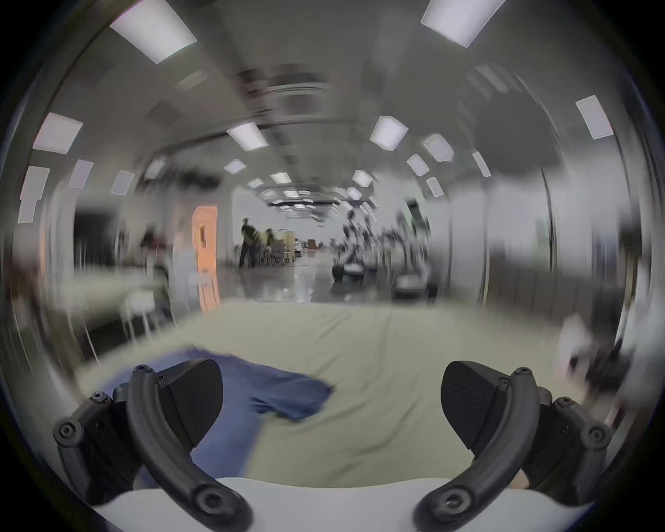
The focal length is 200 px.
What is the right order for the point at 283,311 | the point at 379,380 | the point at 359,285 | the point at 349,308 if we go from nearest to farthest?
the point at 379,380, the point at 283,311, the point at 349,308, the point at 359,285

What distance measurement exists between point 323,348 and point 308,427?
37.3 cm

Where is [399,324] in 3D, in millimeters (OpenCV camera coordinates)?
(377, 327, 1047)

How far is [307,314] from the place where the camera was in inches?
40.55

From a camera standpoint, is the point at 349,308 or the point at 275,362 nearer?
the point at 275,362

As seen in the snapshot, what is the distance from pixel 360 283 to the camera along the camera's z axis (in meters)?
4.258

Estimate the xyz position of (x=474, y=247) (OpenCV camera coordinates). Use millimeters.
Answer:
(2396, -329, 2769)

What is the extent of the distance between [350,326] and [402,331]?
10.72 inches

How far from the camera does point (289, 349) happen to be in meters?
0.653

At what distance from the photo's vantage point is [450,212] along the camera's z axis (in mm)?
3574

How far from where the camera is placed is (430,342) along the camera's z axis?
840 mm

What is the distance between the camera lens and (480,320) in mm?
1195

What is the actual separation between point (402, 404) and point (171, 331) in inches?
32.14

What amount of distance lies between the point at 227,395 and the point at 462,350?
956 mm

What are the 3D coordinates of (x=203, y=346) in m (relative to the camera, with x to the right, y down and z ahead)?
(-0.436, 0.269, 0.536)

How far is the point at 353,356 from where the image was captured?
2.208 ft

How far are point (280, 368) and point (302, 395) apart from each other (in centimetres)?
13.9

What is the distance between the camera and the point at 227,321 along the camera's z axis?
77.1cm

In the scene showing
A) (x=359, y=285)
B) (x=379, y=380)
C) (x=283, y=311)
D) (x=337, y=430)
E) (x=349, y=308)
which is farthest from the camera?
(x=359, y=285)

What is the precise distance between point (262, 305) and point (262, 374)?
62.4 cm

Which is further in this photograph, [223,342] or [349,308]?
[349,308]

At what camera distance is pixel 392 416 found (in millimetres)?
385

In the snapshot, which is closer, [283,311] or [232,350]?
[232,350]
